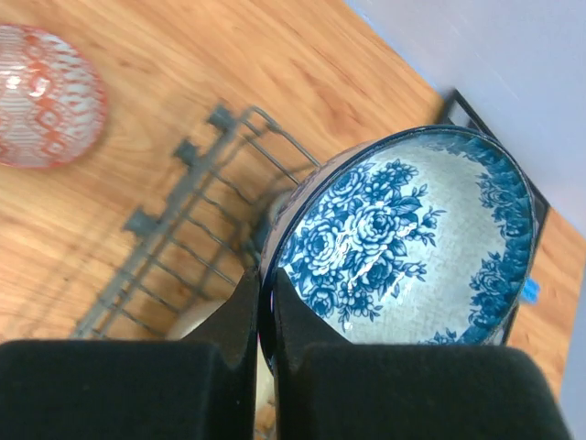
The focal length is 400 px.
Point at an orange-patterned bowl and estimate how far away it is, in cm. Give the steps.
Position in the image: (22, 104)
Endpoints: (21, 26), (21, 167)
Span in pixels = 167 - 26 = 141 px
Physical span ≈ 11.3 cm
Depth = focal length * physical span / span in pixels = 400 * 11.3 / 141 = 32.1 cm
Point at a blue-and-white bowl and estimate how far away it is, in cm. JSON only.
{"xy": [402, 238], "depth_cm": 18.0}
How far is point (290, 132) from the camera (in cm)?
49.5
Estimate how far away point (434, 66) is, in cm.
58.9
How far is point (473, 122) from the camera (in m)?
0.637
